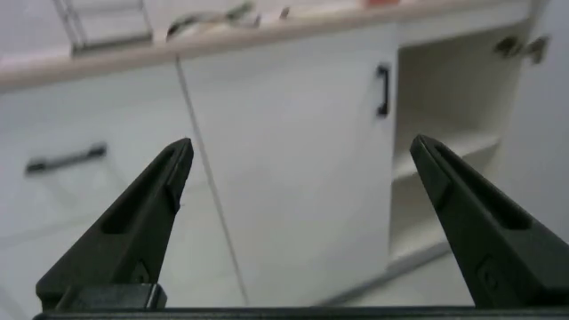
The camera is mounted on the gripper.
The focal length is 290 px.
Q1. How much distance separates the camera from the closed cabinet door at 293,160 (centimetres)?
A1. 56.7 cm.

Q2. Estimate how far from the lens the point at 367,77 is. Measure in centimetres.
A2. The depth is 55.3 cm.

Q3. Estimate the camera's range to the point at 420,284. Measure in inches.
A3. Looks like 35.2 in.

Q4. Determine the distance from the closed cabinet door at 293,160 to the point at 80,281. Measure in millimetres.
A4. My estimate is 507 mm.

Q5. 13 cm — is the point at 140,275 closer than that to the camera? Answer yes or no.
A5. yes

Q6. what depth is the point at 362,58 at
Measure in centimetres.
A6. Around 53.3 cm.

